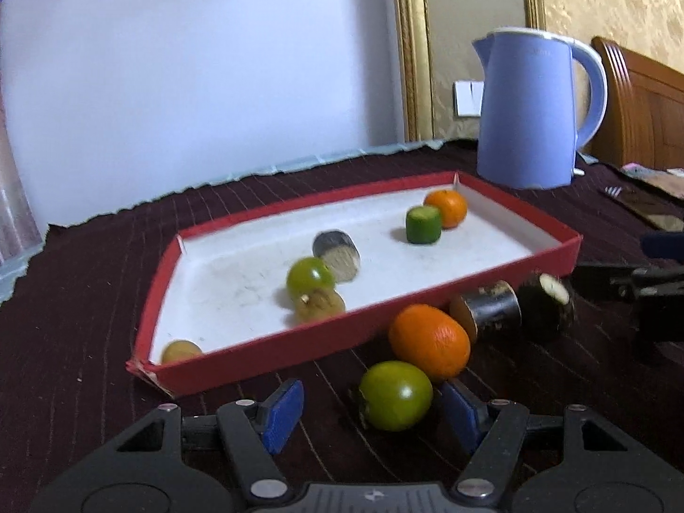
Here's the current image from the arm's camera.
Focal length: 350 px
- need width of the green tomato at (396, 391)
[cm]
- 3.3 centimetres
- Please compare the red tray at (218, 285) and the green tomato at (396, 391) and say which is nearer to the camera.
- The green tomato
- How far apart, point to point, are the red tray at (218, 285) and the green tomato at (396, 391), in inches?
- 7.8 inches
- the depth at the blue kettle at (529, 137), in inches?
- 15.8 inches
